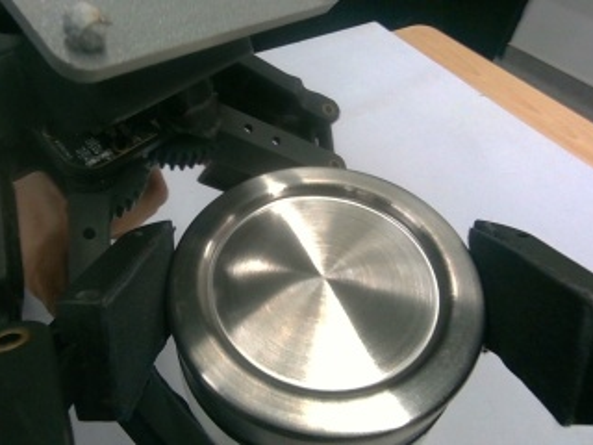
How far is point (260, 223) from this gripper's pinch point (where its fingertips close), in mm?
30

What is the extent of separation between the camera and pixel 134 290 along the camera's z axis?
6.9 centimetres

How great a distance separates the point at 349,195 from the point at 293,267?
0.076 ft

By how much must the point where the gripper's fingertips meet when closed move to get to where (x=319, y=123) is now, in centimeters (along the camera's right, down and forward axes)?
(0.3, -4.4, 3.1)

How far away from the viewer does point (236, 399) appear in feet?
0.220

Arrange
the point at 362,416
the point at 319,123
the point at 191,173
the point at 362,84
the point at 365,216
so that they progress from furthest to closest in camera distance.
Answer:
the point at 362,84, the point at 191,173, the point at 319,123, the point at 365,216, the point at 362,416

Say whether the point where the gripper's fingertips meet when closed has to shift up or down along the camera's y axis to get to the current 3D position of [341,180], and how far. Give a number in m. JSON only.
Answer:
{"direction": "up", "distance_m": 0.018}

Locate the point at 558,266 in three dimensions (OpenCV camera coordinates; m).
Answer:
(0.048, 0.008, 0.075)

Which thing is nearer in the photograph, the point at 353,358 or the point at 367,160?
the point at 353,358

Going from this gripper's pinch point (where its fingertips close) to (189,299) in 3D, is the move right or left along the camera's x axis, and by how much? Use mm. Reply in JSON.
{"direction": "left", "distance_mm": 26}

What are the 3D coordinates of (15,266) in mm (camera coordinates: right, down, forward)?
(-67, 10, 93)

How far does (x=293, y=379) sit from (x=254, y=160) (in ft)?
0.255

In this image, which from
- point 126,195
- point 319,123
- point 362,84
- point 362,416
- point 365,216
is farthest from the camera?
point 362,84

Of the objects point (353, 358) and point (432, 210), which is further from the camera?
point (432, 210)

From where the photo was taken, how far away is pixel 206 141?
120mm

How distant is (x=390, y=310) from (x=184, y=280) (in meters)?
0.041

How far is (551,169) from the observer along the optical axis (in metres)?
0.383

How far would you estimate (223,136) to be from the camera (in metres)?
0.122

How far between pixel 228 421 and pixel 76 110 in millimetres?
72

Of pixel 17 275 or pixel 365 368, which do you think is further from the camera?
pixel 17 275

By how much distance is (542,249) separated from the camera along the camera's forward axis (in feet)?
0.266

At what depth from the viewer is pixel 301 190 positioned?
0.304 feet

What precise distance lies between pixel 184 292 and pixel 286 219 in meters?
0.026

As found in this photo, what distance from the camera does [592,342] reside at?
0.066m

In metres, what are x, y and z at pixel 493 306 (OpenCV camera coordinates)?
(0.042, 0.018, 0.086)

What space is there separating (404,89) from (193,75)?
1.343 feet

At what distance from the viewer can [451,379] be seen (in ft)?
0.237
